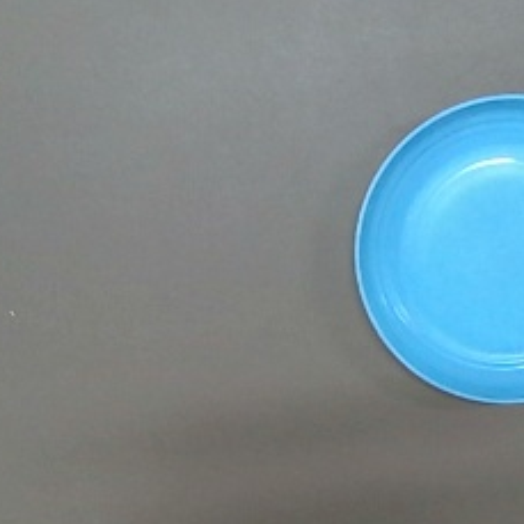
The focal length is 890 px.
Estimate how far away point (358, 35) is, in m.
0.57
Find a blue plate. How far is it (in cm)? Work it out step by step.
Pixel: (511, 216)
Opposite edges: (509, 94), (509, 401)
Size in pixels = 401 − 94 = 307 px
Physical size ≈ 19.7 cm
Distance = focal length × physical size / size in pixels = 890 × 19.7 / 307 = 57.1 cm
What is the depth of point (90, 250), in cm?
59.4
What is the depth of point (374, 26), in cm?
57.2
